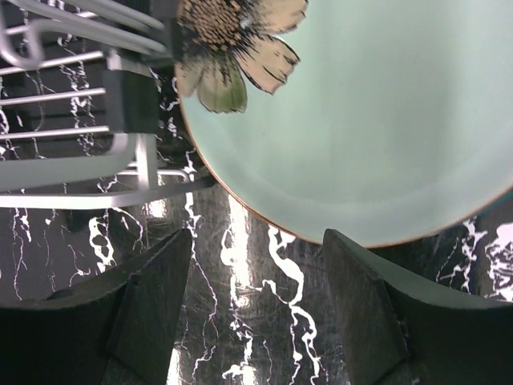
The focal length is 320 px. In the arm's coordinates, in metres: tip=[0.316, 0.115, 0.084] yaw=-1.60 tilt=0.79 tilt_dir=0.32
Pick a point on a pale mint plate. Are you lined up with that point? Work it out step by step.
Pale mint plate: at (381, 143)
Going straight down, the gripper lands at: (274, 222)
Error right in the picture ≈ 0.056 m
Error up in the picture ≈ 0.044 m
Picture right, in the arm's axes = (cos(yaw), sin(yaw)) = (cos(-1.60), sin(-1.60)) = (-0.029, -1.000)
Picture up, in the arm's axes = (-sin(yaw), cos(yaw)) = (1.000, -0.029)
Move = error right · picture right + error up · picture up = 0.056 · (-0.029, -1.000) + 0.044 · (1.000, -0.029) = (0.042, -0.057) m
New position = tip + move = (0.316, 0.115) + (0.042, -0.057) = (0.358, 0.058) m
Distance to move = √(0.042² + (-0.057)²) = 0.071 m
Lined up (within 0.02 m)? 0.071 ≥ 0.02, so no
